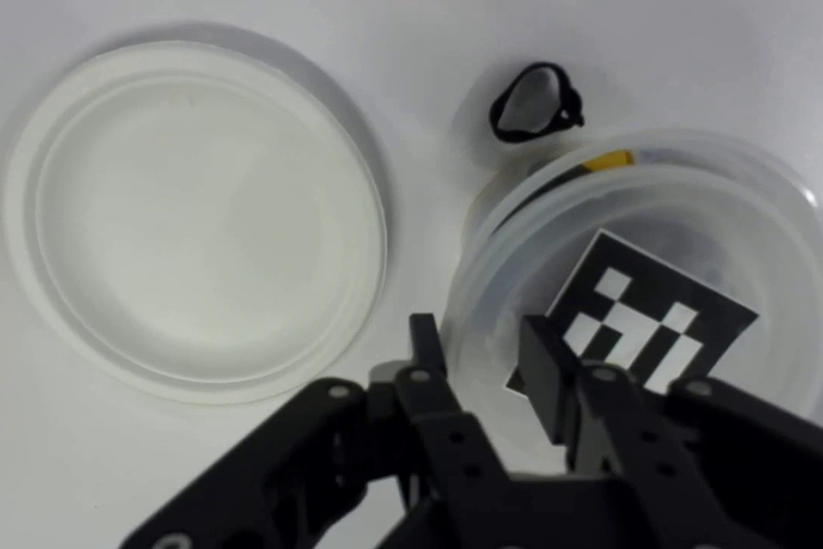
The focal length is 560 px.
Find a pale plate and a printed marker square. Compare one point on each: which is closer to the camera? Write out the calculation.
Pale plate: at (193, 221), depth ≈ 22.6 cm
Printed marker square: at (630, 328), depth ≈ 17.0 cm
Comparison: 17.0 < 22.6
Answer: printed marker square
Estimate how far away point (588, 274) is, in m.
0.165
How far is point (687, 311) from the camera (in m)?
0.170
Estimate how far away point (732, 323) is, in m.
0.172
